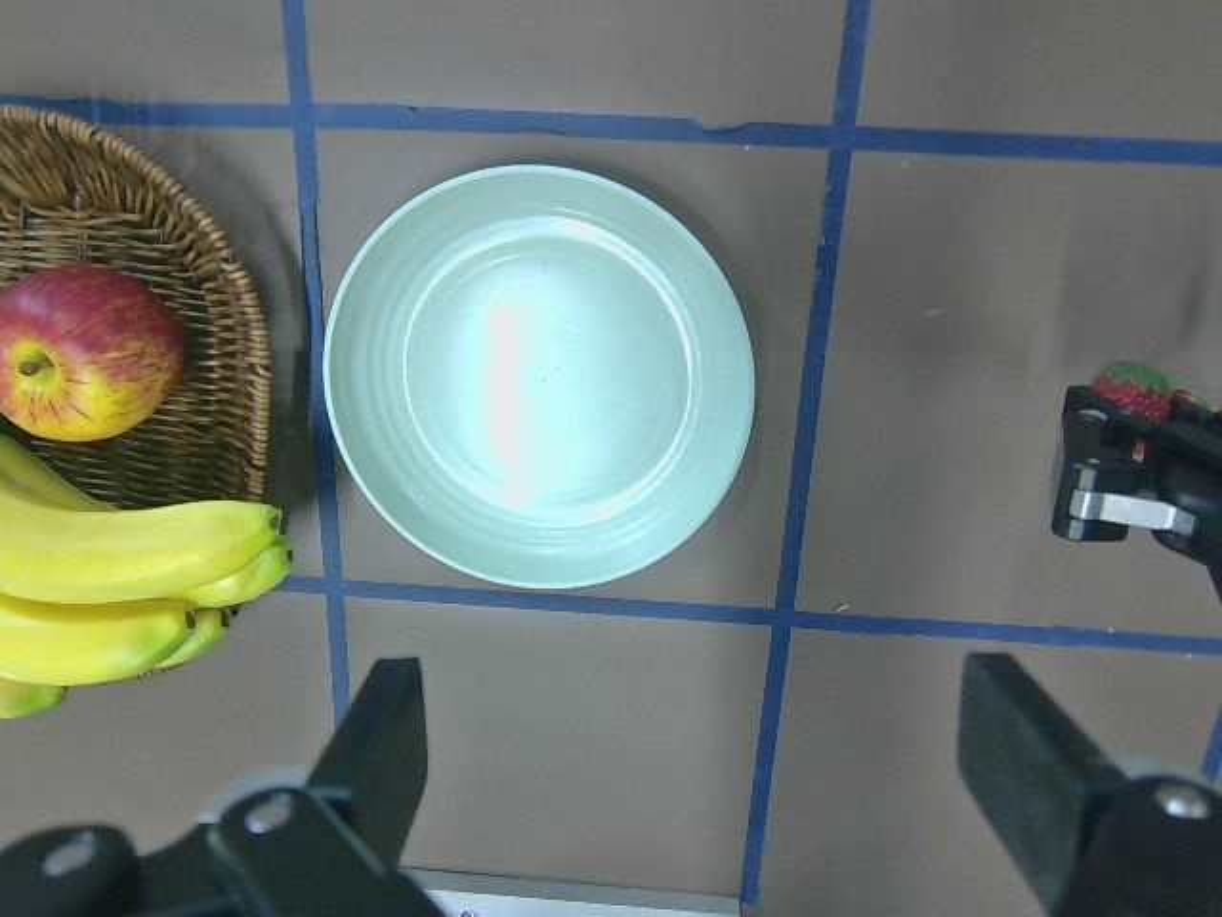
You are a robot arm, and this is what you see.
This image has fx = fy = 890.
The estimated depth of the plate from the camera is forty-two centimetres.
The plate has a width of twenty centimetres.
